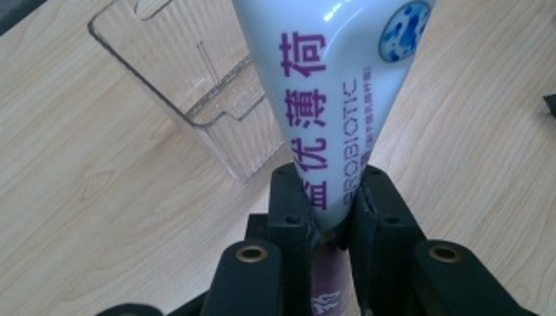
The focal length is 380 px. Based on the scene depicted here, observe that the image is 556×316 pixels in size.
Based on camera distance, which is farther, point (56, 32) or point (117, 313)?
point (56, 32)

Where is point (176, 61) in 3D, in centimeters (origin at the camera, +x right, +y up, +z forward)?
(-7.1, 6.7, 27.0)

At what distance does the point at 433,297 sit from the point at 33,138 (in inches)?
13.59

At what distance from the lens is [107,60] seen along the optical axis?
0.34m

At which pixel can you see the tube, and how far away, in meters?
(337, 95), 0.069 meters

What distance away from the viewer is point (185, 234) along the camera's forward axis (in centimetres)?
27.7

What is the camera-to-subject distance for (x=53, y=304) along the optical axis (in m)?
0.27

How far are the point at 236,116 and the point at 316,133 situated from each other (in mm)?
131

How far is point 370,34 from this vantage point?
2.51 inches

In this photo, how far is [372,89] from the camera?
0.234ft

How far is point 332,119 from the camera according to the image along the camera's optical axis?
7.3 cm

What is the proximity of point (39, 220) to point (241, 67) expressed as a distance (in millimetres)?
199

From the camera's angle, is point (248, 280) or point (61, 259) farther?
point (61, 259)

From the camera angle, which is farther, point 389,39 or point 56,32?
point 56,32

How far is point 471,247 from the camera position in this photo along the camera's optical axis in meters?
0.26

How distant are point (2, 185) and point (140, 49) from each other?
0.573ft

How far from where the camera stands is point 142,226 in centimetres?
28.2

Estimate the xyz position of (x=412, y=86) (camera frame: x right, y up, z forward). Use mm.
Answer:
(108, 57, 304)
